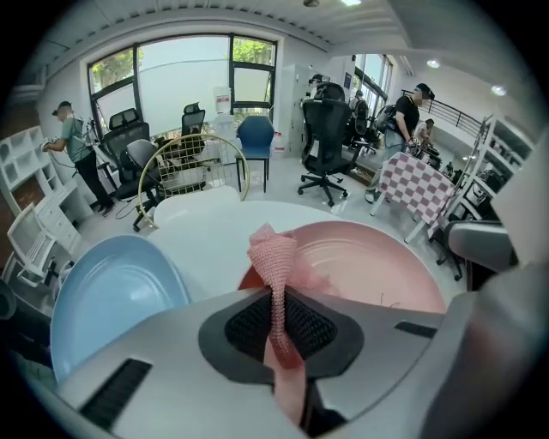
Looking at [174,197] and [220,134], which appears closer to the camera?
[174,197]

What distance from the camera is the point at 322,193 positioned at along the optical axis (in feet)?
5.16

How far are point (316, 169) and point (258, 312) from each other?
134.5 centimetres

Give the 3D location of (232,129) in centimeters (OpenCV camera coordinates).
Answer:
(-72.0, -151.6, 178.3)

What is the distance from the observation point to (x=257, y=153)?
1290 mm

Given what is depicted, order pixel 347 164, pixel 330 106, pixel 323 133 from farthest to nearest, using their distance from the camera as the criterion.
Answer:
pixel 347 164 → pixel 323 133 → pixel 330 106

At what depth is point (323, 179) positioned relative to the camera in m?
1.49

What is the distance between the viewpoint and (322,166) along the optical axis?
3.832 feet

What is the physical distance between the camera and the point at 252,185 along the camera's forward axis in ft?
5.29

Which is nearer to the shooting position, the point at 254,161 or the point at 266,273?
the point at 266,273

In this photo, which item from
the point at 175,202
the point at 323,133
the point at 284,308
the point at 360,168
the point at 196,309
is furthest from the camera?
the point at 360,168

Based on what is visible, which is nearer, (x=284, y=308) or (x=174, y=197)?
(x=284, y=308)

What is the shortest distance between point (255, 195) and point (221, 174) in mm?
784

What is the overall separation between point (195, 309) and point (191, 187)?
0.97m

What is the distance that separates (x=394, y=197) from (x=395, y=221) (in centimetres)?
46.5

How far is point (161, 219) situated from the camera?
45.1 centimetres

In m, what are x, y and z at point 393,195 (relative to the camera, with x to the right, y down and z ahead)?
(1.181, -0.274, 1.036)

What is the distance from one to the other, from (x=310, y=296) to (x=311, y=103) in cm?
137.0

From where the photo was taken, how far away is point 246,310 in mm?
72

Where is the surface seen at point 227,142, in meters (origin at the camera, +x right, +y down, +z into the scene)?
(-0.253, -0.414, 0.590)

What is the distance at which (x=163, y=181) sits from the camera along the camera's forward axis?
2.697 ft

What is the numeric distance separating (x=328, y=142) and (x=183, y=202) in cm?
122.3

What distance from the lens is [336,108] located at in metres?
0.76
